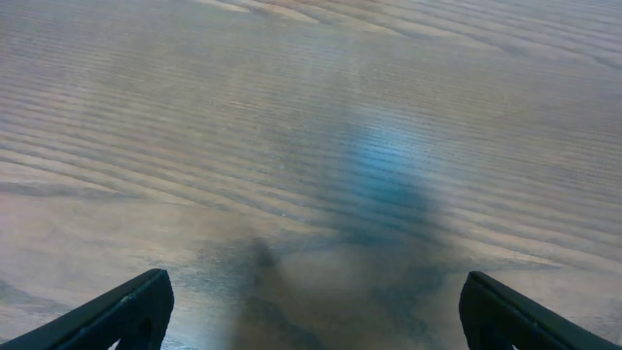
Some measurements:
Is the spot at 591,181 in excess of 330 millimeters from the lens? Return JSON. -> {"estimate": false}
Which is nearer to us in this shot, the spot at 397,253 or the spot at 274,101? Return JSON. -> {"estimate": "spot at 397,253"}
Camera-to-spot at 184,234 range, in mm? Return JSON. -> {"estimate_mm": 180}
